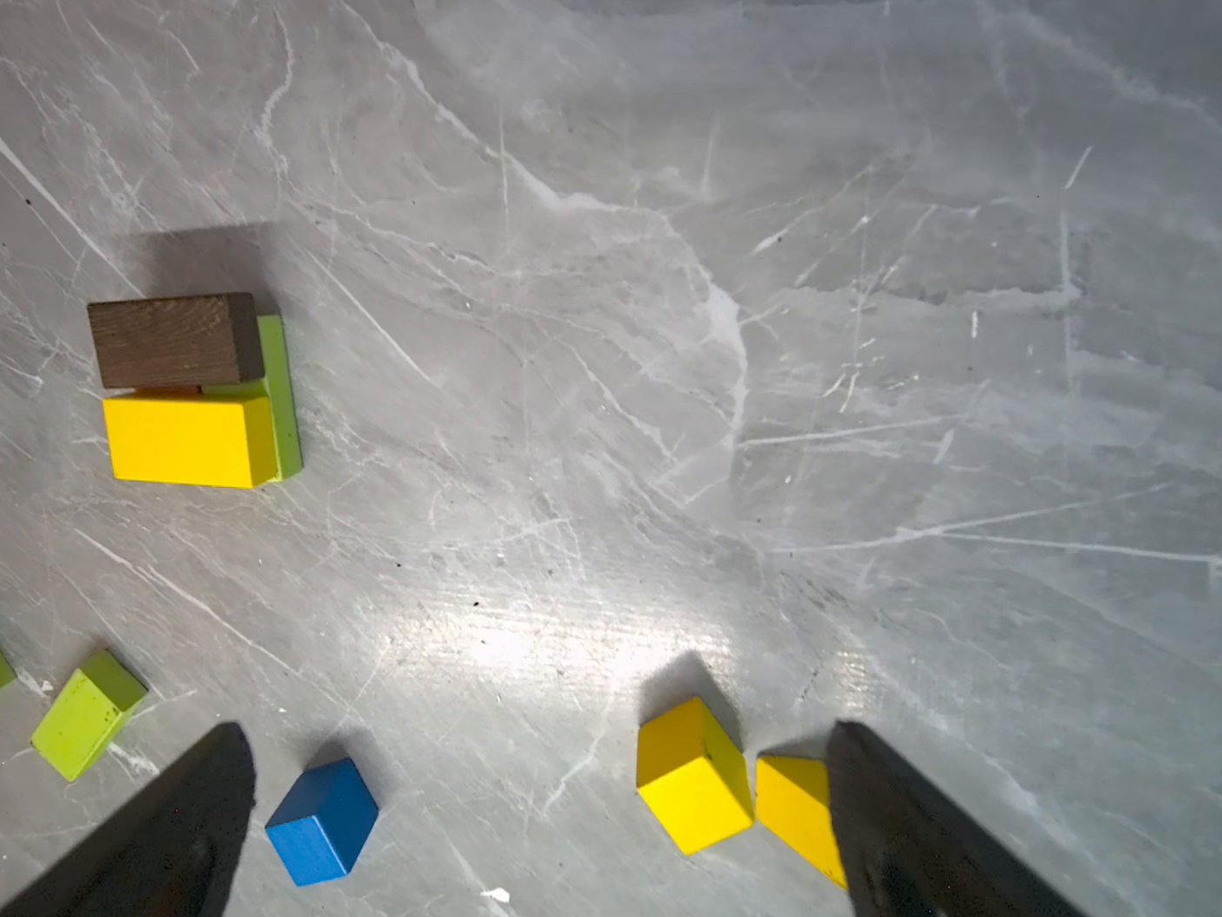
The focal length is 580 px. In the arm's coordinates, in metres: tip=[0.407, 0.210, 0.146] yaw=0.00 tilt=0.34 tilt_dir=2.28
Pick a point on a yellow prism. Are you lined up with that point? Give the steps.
Yellow prism: at (200, 441)
Spot straight below the gripper: (608, 488)
Gap right in the image ≈ -0.146 m
Gap up in the image ≈ 0.016 m
Image right, in the arm's axes = (cos(yaw), sin(yaw)) = (cos(0.00), sin(0.00)) = (1.000, 0.000)
Image up, in the arm's axes = (-sin(yaw), cos(yaw)) = (0.000, 1.000)
Move = gap right * image right + gap up * image up = -0.146 * (1.000, 0.000) + 0.016 * (0.000, 1.000) = (-0.146, 0.016) m
Goal = tip + move = (0.407, 0.210) + (-0.146, 0.016) = (0.261, 0.226) m
Length of the move = sqrt((-0.146)^2 + 0.016^2) = 0.147 m
Lined up (within 0.02 m)? 0.147 >= 0.02, so no
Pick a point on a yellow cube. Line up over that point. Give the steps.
Yellow cube: at (691, 766)
Spot straight below the gripper: (608, 488)
Gap right in the image ≈ 0.034 m
Gap up in the image ≈ -0.083 m
Image right, in the arm's axes = (cos(yaw), sin(yaw)) = (cos(0.00), sin(0.00)) = (1.000, 0.000)
Image up, in the arm's axes = (-sin(yaw), cos(yaw)) = (0.000, 1.000)
Move = gap right * image right + gap up * image up = 0.034 * (1.000, 0.000) + (-0.083) * (0.000, 1.000) = (0.034, -0.083) m
Goal = tip + move = (0.407, 0.210) + (0.034, -0.083) = (0.441, 0.127) m
Length of the move = sqrt(0.034^2 + (-0.083)^2) = 0.090 m
Lined up to begin with (within 0.02 m)? 0.090 >= 0.02, so no
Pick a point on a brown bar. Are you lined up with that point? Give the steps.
Brown bar: at (165, 343)
Spot straight below the gripper: (608, 488)
Gap right in the image ≈ -0.156 m
Gap up in the image ≈ 0.050 m
Image right, in the arm's axes = (cos(yaw), sin(yaw)) = (cos(0.00), sin(0.00)) = (1.000, 0.000)
Image up, in the arm's axes = (-sin(yaw), cos(yaw)) = (0.000, 1.000)
Move = gap right * image right + gap up * image up = -0.156 * (1.000, 0.000) + 0.050 * (0.000, 1.000) = (-0.156, 0.050) m
Goal = tip + move = (0.407, 0.210) + (-0.156, 0.050) = (0.251, 0.260) m
Length of the move = sqrt((-0.156)^2 + 0.050^2) = 0.164 m
Lined up (within 0.02 m)? 0.164 >= 0.02, so no
